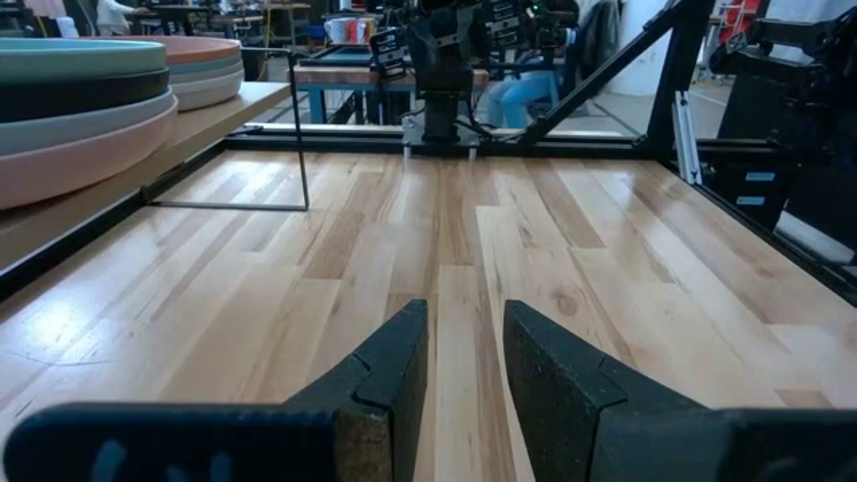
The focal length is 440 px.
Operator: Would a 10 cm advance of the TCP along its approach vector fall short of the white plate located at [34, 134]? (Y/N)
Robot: N
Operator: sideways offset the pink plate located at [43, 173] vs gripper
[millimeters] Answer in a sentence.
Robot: The sideways correction needed to align the end effector with the pink plate located at [43, 173] is 158 mm to the left.
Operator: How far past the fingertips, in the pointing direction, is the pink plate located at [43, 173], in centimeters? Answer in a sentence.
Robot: Projected onto the approach axis, the distance from the fingertips to the pink plate located at [43, 173] comes to 6.6 cm.
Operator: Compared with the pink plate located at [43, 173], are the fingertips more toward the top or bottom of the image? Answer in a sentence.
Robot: The fingertips are nearer the bottom of the image than the pink plate located at [43, 173].
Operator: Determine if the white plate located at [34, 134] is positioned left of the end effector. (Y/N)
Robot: Y
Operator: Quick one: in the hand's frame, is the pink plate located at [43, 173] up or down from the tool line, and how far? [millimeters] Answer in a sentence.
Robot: In the tool frame, the vertical correction needed to align with the pink plate located at [43, 173] is 25 mm up.
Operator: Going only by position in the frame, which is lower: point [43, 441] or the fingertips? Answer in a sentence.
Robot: Point [43, 441] is lower in the frame.
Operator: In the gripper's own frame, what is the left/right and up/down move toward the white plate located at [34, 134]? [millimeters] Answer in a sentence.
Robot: To center the white plate located at [34, 134] on the tool axis, the gripper moves 154 mm to the left and 40 mm up.
